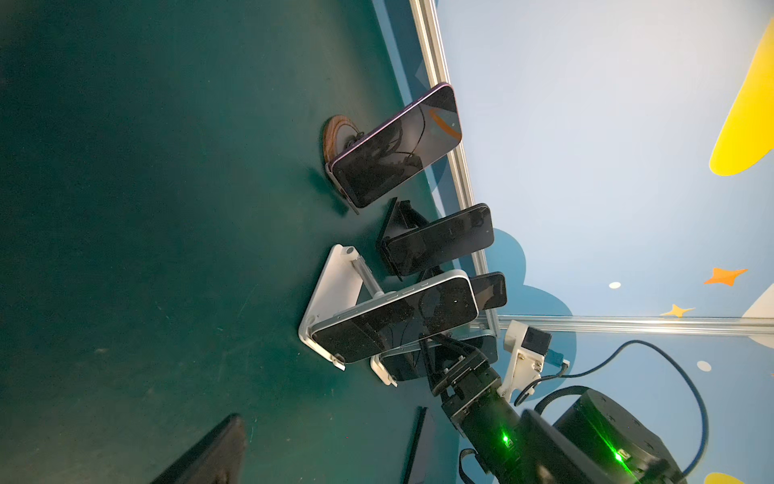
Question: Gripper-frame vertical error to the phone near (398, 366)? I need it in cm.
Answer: down by 19.7 centimetres

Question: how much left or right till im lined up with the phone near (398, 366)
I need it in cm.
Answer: right by 2.1 centimetres

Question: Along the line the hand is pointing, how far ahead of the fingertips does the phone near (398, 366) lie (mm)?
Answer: 200 millimetres

